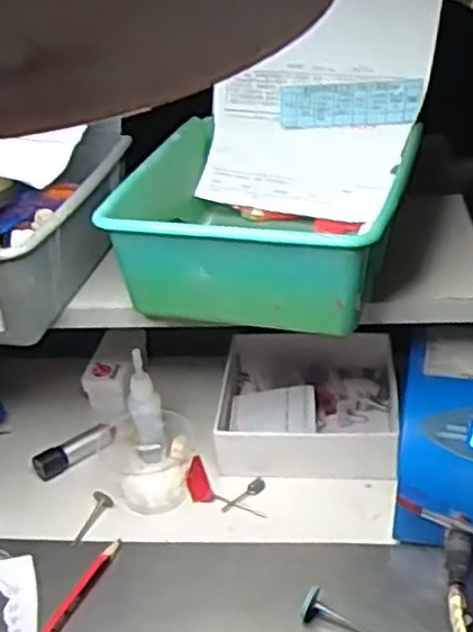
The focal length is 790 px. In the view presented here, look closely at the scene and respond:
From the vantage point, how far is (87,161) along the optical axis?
19.54 inches

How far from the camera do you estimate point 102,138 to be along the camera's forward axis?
522 mm

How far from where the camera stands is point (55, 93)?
0.169 m

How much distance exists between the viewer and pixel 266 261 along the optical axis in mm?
431

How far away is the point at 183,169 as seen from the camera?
54.8 cm

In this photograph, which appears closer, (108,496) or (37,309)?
(37,309)

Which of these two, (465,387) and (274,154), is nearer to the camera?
(465,387)

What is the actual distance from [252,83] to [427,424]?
263mm

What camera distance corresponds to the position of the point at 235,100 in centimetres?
57.3

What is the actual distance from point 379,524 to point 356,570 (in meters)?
0.041

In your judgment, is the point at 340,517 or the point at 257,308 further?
the point at 340,517

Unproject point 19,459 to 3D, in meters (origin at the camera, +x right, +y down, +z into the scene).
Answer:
(-0.160, 0.106, 0.574)

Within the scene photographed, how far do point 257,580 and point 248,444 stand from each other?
4.20 inches

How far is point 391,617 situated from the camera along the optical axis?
17.29 inches

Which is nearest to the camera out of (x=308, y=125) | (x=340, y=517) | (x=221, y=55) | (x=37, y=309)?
(x=221, y=55)

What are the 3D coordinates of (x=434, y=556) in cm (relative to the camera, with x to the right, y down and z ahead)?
(12.0, 14.6, 47.2)

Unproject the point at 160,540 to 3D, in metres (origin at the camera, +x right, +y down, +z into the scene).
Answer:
(-0.049, 0.144, 0.497)

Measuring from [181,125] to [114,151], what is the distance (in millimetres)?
59

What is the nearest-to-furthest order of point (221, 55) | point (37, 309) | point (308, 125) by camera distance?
point (221, 55) → point (37, 309) → point (308, 125)

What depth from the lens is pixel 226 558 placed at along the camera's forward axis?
48.0 cm

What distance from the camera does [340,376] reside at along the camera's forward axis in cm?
63.1

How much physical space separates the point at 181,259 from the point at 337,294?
8.9 cm

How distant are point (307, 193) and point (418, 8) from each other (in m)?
0.132
